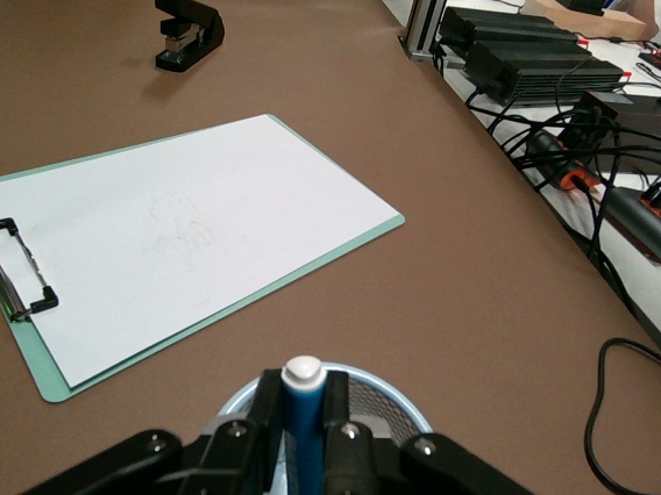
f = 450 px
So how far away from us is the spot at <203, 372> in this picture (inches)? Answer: 11.0 in.
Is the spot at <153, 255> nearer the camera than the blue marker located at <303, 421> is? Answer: No
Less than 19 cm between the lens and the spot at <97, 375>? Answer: No
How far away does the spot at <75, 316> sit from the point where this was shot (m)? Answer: The camera is 0.289 m from the spot at <75, 316>.
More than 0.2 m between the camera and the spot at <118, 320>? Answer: Yes
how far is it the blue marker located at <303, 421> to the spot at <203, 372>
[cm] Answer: It's about 15.3 cm.
